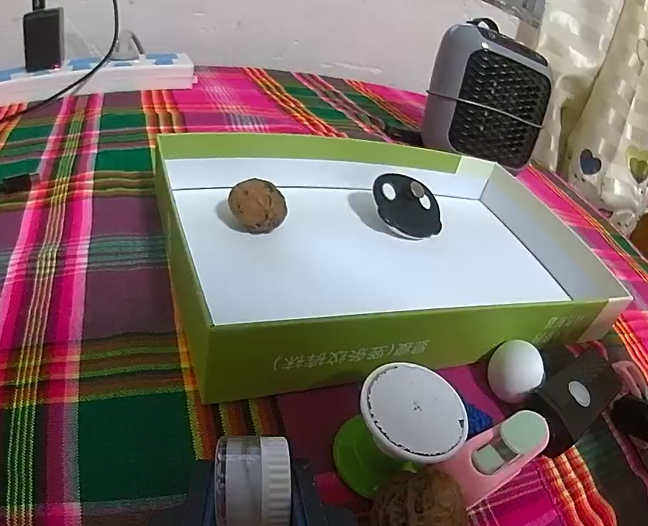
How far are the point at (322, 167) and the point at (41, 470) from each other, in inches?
About 9 in
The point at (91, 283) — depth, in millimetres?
About 166 mm
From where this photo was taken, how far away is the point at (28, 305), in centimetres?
About 15 cm
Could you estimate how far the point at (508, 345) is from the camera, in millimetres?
About 171 mm
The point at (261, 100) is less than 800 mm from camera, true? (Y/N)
Y
